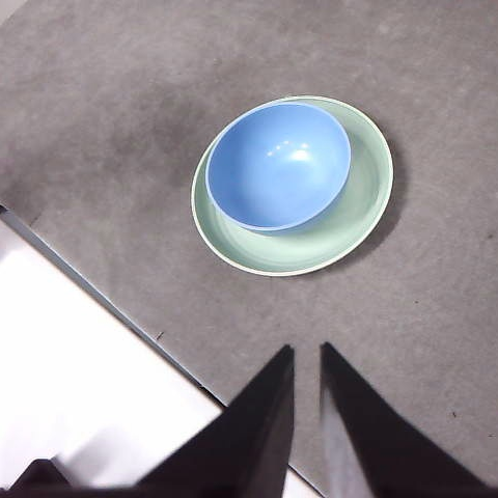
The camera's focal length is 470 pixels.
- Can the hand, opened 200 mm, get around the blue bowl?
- yep
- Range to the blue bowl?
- about 469 mm
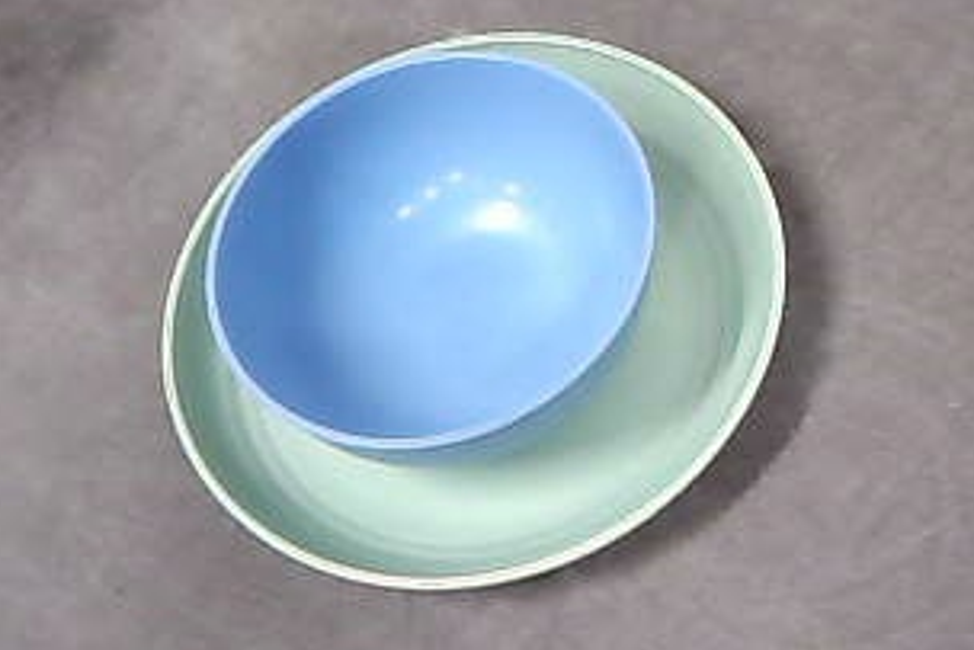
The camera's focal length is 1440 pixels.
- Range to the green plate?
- about 433 mm
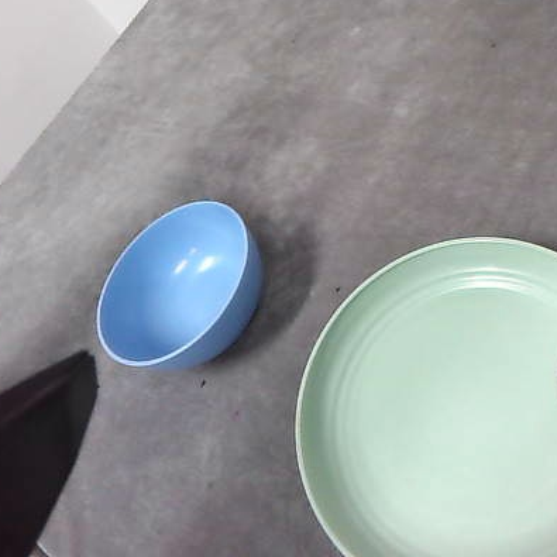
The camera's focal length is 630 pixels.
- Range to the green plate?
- about 356 mm
